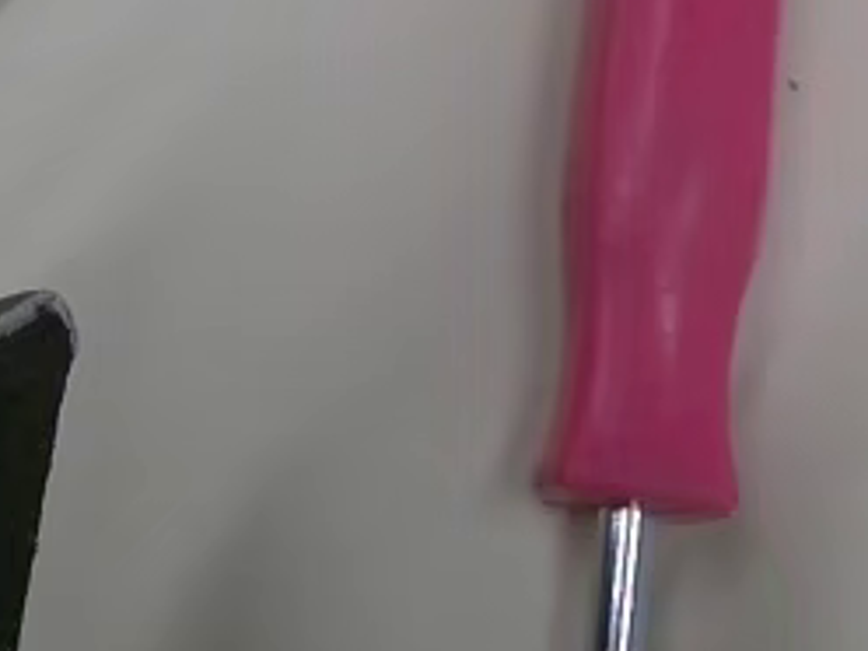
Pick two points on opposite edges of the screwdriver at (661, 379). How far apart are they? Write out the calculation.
Physical span ≈ 1.5 cm
Edges: (565, 370), (729, 386)
Span in the image = √((729 − 565)² + (386 − 370)²) = 165 px
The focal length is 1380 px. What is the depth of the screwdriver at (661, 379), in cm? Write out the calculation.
Depth = focal length × physical span / span in the image = 1380 × 1.5 / 165 = 12.5 cm
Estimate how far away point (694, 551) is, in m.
0.128
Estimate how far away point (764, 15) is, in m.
0.136
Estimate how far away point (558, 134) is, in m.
0.143
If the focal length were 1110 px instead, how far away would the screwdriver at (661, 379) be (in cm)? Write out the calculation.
Depth = focal length × physical span / span in the image = 1110 × 1.5 / 165 = 10.1 cm
